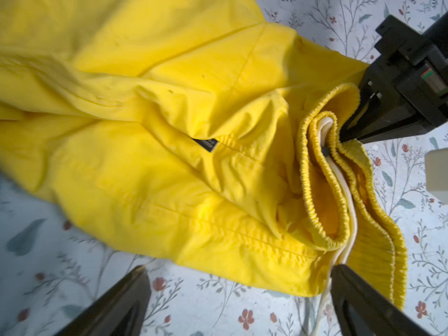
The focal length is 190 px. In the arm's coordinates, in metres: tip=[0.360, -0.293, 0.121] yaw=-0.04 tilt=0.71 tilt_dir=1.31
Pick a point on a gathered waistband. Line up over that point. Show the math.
Gathered waistband: pixel (327, 181)
Spot straight below the gripper: (221, 245)
Gap right in the picture: about 0.089 m
Gap up in the picture: about 0.053 m
Picture right, in the arm's axes = (cos(yaw), sin(yaw)) = (cos(-0.04), sin(-0.04)) = (0.999, -0.040)
Picture up, in the arm's axes = (-sin(yaw), cos(yaw)) = (0.040, 0.999)
Move = gap right * picture right + gap up * picture up = 0.089 * (0.999, -0.040) + 0.053 * (0.040, 0.999) = (0.091, 0.049) m
Goal = tip + move = (0.360, -0.293) + (0.091, 0.049) = (0.451, -0.244) m
Distance to move = sqrt(0.091^2 + 0.049^2) = 0.103 m
Lined up before moving (within 0.02 m)? 0.103 >= 0.02, so no
